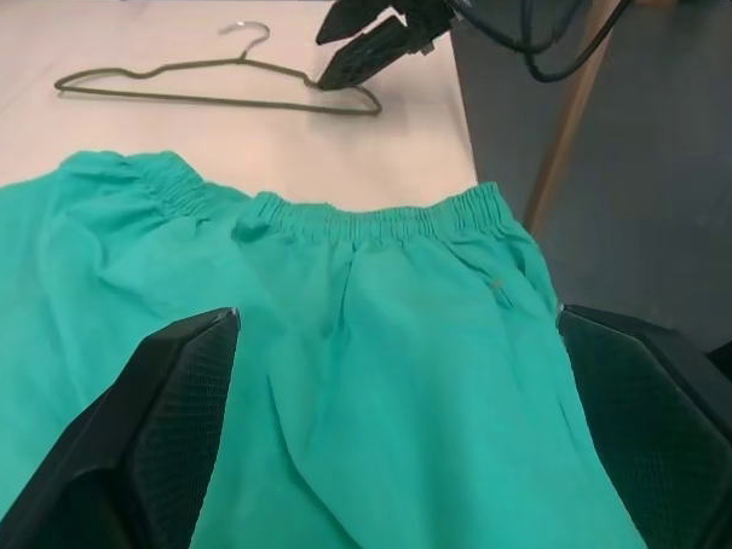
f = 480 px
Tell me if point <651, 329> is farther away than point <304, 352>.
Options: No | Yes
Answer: No
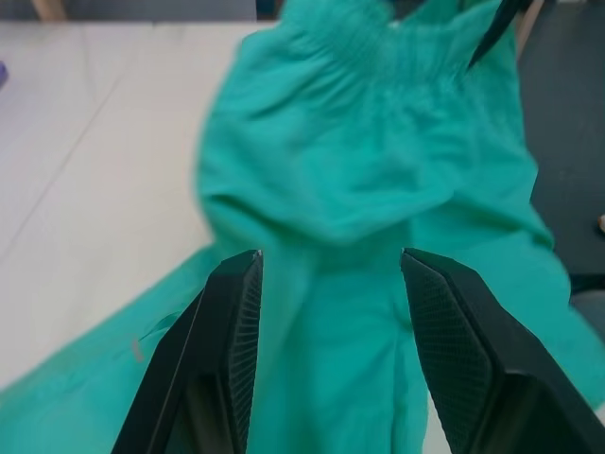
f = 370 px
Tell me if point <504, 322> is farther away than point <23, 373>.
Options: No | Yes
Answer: No
